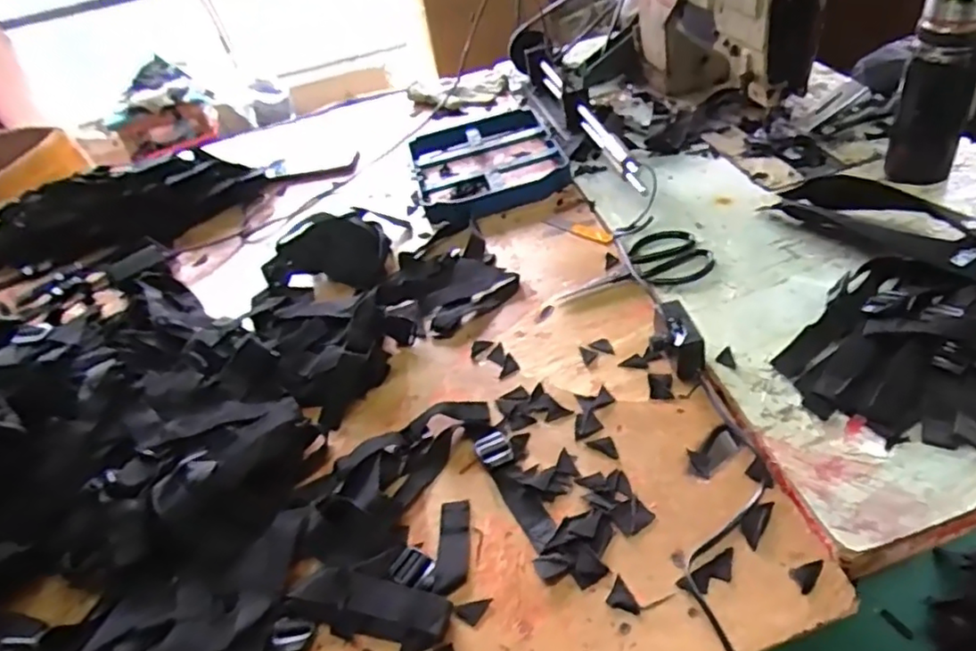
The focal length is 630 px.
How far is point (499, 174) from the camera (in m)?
0.948
